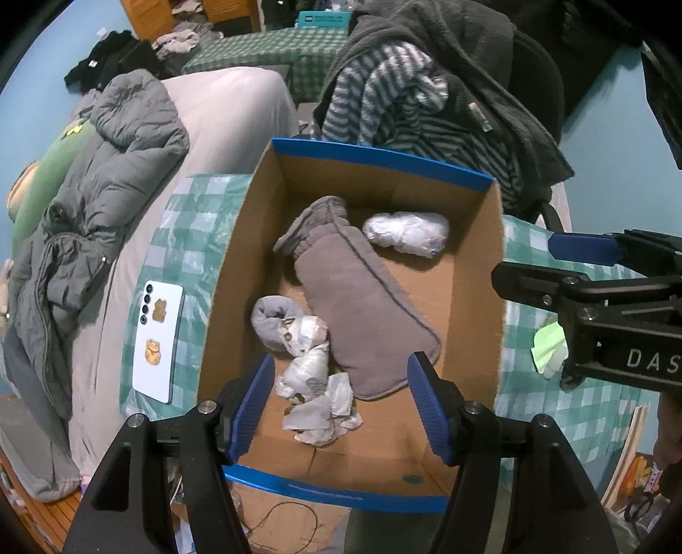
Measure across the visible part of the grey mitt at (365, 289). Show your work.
Real size ≈ 8.5 cm
Edges: (323, 320), (390, 272)
Apparent size = √((390 − 323)² + (320 − 272)²) = 82 px
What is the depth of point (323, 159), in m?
0.23
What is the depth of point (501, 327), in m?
0.17
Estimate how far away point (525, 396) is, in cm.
26.0
